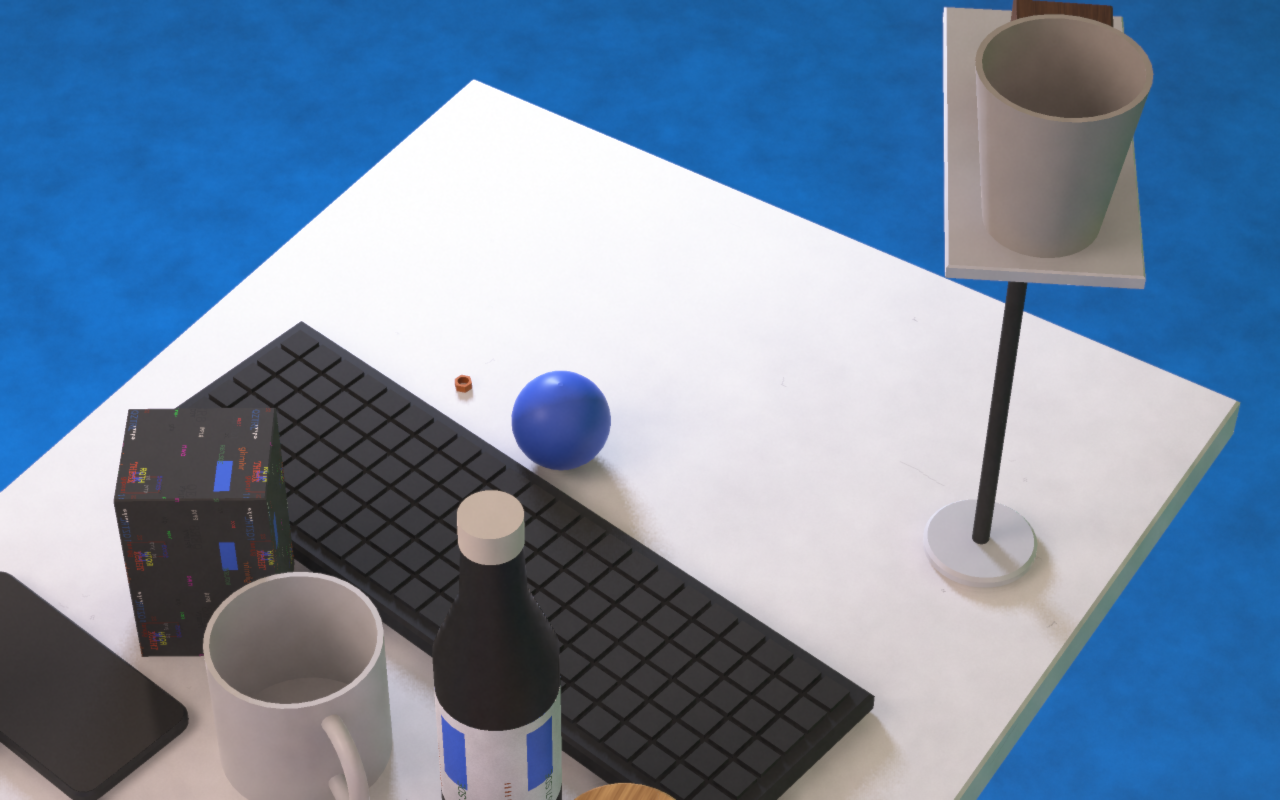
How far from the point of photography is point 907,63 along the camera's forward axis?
2.958 metres

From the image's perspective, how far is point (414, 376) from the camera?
1595 millimetres

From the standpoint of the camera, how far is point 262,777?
1.349 metres

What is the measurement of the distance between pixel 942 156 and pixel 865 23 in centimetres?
24.3

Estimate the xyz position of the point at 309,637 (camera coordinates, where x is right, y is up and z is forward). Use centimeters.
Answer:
(-17.2, -12.4, 140.1)

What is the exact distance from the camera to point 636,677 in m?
1.410

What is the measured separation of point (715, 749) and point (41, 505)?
16.50 inches

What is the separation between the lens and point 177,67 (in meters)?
2.939

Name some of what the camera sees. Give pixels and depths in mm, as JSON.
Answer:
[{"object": "bottle", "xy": [496, 667], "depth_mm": 1235}, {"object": "mug", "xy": [296, 663], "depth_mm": 1415}]

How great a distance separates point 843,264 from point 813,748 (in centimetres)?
39.3

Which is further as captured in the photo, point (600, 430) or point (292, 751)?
point (600, 430)

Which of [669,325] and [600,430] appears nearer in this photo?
[600,430]

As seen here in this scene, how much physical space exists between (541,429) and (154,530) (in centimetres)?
24.0

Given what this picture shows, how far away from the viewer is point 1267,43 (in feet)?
9.813

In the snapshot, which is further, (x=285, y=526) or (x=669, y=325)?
(x=669, y=325)

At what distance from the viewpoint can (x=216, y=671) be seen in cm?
132.3

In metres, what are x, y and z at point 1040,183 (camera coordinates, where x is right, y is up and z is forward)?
(0.178, 0.096, 1.193)

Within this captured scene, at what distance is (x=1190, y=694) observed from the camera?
2.321m
